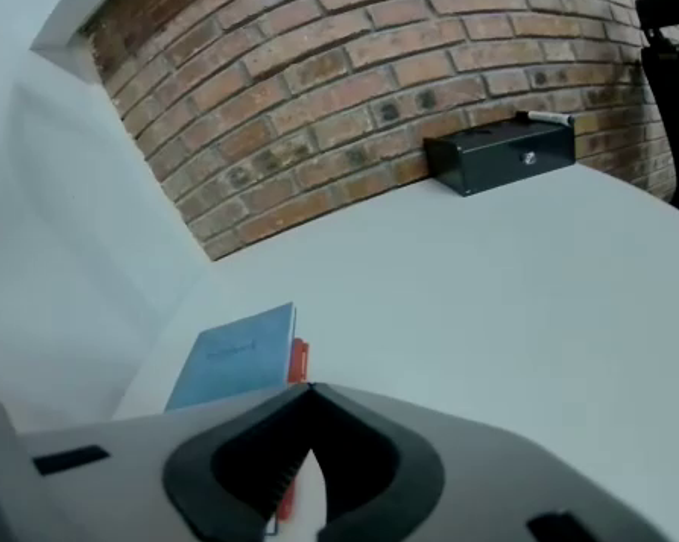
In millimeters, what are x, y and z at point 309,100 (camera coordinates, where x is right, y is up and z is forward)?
(-50, 312, 364)

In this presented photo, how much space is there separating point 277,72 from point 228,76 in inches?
3.69

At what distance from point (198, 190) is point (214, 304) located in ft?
0.89

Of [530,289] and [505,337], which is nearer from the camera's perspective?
[505,337]

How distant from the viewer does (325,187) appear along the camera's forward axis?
454mm

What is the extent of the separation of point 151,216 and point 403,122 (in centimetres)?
54.8

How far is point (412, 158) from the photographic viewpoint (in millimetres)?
429

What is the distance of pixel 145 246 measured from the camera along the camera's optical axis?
1.200ft

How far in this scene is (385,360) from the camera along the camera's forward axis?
0.17 metres

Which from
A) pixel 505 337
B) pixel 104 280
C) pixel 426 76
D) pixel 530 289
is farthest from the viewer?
pixel 426 76

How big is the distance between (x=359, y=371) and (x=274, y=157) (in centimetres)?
41.5

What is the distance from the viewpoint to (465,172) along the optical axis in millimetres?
309

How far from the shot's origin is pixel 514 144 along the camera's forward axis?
28.4 cm

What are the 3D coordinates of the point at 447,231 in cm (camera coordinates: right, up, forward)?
(13.7, 5.0, 27.8)

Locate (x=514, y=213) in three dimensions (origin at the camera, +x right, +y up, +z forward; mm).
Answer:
(224, 73, 256)

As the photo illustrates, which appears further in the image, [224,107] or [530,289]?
[224,107]

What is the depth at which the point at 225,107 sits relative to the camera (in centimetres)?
35.5

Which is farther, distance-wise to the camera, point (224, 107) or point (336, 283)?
point (224, 107)

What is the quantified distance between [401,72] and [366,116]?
0.351ft

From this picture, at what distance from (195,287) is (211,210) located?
179 mm

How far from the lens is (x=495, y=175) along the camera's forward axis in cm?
31.0

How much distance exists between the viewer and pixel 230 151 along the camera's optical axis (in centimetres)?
40.2

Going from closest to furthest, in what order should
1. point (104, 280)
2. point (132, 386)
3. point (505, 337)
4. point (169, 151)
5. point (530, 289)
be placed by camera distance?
point (505, 337) < point (530, 289) < point (132, 386) < point (104, 280) < point (169, 151)
